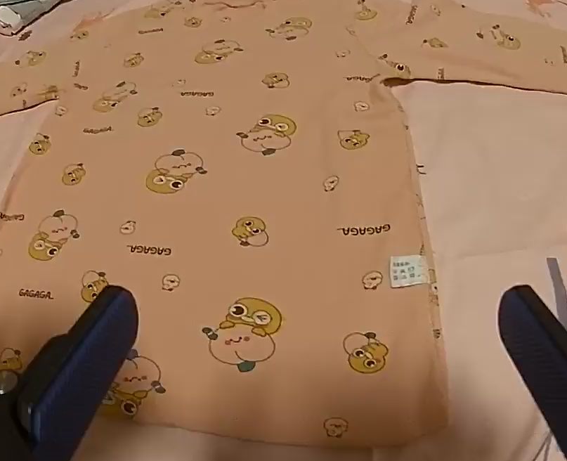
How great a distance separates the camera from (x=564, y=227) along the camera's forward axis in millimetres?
256

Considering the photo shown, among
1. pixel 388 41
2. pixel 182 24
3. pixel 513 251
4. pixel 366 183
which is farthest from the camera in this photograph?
pixel 182 24

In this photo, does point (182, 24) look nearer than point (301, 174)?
No

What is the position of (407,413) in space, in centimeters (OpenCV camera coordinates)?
(6.5, 10.3, 21.6)

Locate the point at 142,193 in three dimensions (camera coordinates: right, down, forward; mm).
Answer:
(-109, -26, 317)

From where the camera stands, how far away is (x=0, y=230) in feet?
1.029

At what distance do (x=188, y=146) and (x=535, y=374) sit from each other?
30.5cm

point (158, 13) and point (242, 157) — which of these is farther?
point (158, 13)

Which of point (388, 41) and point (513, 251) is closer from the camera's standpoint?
point (513, 251)

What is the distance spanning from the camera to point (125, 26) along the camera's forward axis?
462 mm

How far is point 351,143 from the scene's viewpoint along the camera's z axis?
1.040 feet

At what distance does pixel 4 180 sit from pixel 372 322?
1.154 feet

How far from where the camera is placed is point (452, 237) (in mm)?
268

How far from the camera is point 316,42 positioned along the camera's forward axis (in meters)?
0.397

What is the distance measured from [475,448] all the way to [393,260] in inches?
5.04

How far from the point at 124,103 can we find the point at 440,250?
31.0 cm

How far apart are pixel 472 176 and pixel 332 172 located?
0.341 ft

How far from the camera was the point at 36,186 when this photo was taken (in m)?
0.334

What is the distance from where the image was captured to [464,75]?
1.131 feet

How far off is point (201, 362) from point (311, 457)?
0.276 feet

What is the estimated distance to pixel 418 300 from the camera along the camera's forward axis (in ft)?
0.814

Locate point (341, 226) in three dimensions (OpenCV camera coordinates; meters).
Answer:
(0.038, -0.002, 0.283)

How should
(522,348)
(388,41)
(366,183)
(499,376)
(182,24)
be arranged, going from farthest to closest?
(182,24) → (388,41) → (366,183) → (499,376) → (522,348)
